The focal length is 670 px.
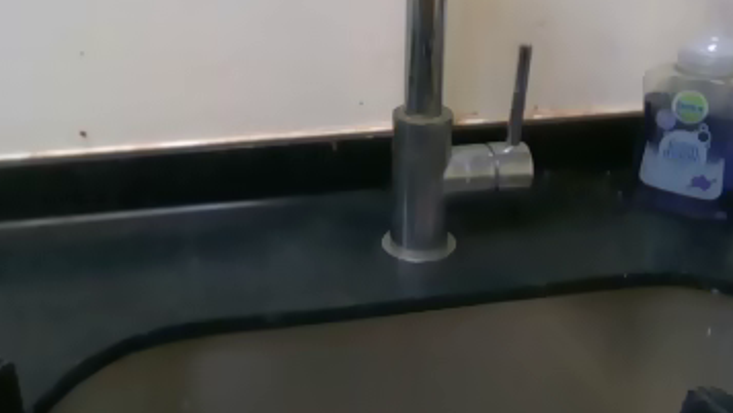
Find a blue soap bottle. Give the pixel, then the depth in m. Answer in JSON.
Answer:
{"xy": [703, 126], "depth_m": 0.458}

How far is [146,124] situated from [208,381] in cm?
19.8

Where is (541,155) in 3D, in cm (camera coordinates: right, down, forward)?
(13.8, -4.1, 53.6)

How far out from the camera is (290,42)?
0.47 meters

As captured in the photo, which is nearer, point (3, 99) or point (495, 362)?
point (495, 362)

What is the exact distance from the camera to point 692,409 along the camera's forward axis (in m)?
0.10

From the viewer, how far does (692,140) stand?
1.521 ft

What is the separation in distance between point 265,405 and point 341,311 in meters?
0.07

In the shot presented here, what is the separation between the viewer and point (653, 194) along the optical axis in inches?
19.47

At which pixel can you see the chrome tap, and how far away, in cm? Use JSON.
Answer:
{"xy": [421, 3], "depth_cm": 37.3}

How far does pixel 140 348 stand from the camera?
36.1cm

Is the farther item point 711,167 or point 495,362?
point 711,167

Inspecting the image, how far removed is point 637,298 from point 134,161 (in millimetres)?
348

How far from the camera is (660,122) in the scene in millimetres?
475

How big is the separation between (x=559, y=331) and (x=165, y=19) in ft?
1.07

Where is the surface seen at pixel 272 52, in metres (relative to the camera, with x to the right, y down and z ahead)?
(-0.067, -0.109, 0.470)

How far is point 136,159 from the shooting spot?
0.47m

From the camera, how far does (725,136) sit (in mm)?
457
